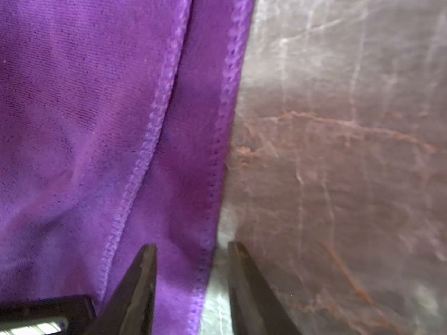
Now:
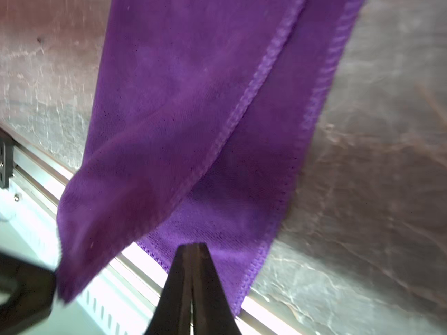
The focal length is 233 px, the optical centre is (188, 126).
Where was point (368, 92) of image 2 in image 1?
[275, 243]
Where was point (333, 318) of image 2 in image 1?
out of view
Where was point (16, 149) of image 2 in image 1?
out of view
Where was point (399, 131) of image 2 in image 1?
[312, 290]
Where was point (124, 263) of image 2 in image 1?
out of view
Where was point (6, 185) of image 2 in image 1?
out of view
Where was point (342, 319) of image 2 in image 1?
out of view
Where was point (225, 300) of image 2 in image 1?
on the gripper
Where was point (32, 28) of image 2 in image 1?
out of view
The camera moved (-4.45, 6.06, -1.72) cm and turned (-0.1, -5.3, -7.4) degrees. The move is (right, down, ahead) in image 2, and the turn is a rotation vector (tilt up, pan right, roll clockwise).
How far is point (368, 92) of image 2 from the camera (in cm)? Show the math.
Same point in image 1: (275, 243)
Lens distortion: small, but non-square pixels can throw off triangulation
Depth: about 10.4 cm
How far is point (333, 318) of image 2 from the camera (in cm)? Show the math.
Same point in image 1: out of view, so can't triangulate
Depth: about 11.8 cm
